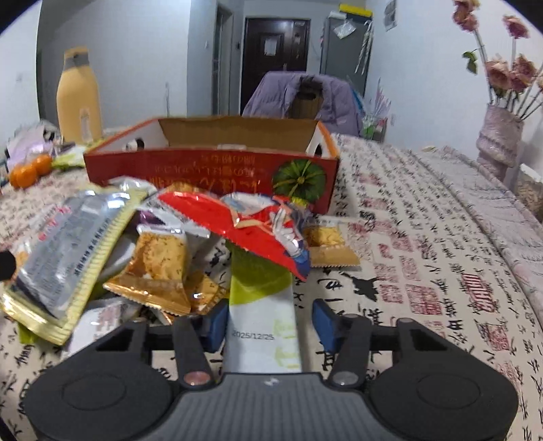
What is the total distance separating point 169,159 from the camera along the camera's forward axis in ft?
0.835

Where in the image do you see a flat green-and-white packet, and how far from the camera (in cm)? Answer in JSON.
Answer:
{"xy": [261, 305], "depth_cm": 15.5}

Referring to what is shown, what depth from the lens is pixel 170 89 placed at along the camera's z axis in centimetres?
228.2

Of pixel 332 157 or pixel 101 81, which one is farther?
pixel 101 81

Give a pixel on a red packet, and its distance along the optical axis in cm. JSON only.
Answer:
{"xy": [251, 227], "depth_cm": 14.7}

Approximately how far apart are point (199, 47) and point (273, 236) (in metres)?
3.272

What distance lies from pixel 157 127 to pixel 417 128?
4.618ft

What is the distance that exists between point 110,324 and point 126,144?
335 mm

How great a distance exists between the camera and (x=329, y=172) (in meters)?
0.255

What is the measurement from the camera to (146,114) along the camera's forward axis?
97.25 inches

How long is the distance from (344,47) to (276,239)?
3166 millimetres

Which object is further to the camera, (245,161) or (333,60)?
(333,60)

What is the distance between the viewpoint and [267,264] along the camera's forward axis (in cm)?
18.4

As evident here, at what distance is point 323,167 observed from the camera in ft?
0.823

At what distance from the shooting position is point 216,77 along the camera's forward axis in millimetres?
3021

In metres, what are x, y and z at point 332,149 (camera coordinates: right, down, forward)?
(0.070, -0.113, 0.278)

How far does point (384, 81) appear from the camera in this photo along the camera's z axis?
1743 mm

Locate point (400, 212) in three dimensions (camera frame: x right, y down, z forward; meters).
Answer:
(0.177, -0.045, 0.316)

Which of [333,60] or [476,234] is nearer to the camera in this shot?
[476,234]
